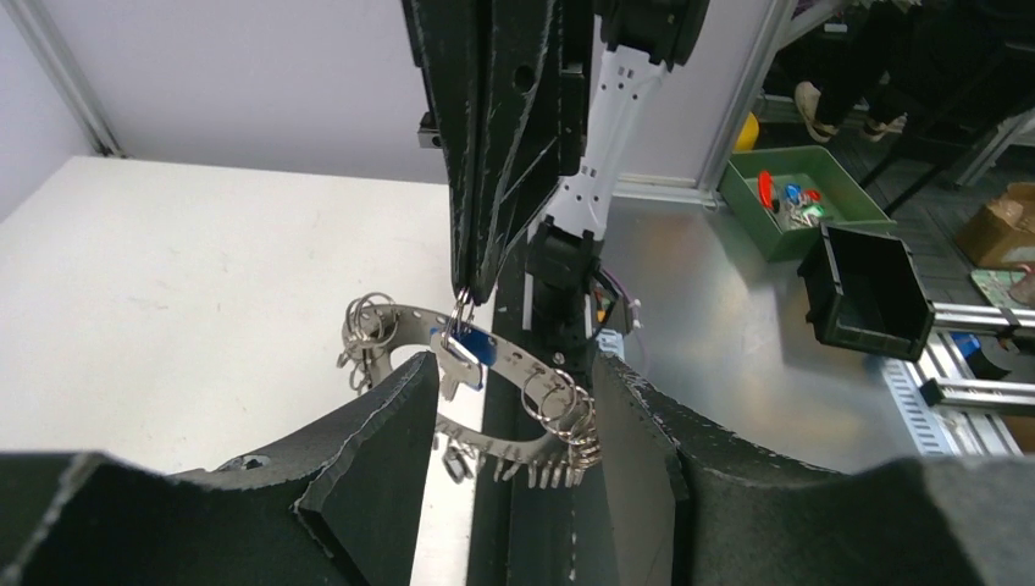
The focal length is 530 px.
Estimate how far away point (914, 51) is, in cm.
164.3
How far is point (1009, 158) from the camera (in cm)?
276.9
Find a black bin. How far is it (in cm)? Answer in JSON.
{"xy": [872, 308], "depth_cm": 73.9}
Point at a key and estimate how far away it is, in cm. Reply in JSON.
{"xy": [458, 354], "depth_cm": 19.4}
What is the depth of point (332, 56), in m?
0.757
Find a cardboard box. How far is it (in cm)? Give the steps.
Pixel: (997, 235)
Opposite edges: (995, 200), (995, 267)
Apparent span = 267 − 200 = 67 px
Real span ≈ 27.9 cm
Depth = focal length × real span ÷ apparent span = 530 × 27.9 ÷ 67 = 220.7 cm
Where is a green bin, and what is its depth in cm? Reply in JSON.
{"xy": [803, 165], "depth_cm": 92.6}
